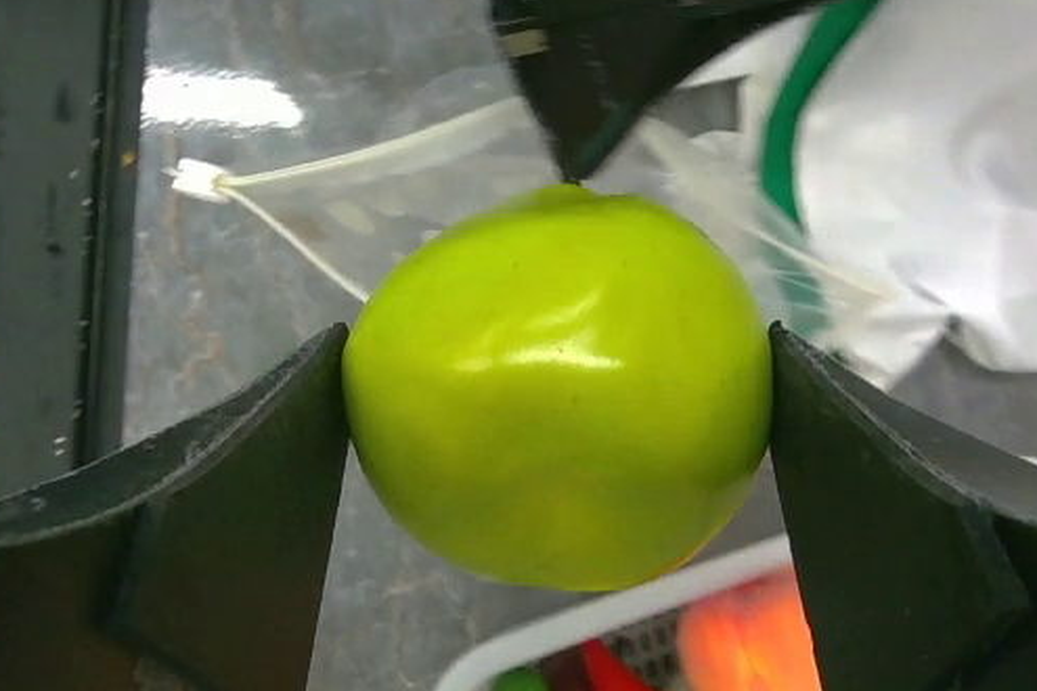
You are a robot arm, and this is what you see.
Euclidean distance the green fruit at <560, 369> to the white basket at <640, 614>	278 millimetres.
the green fruit at <560, 369> physical width	70 millimetres.
camera-to-green fruit at <560, 369> distance	119 millimetres.
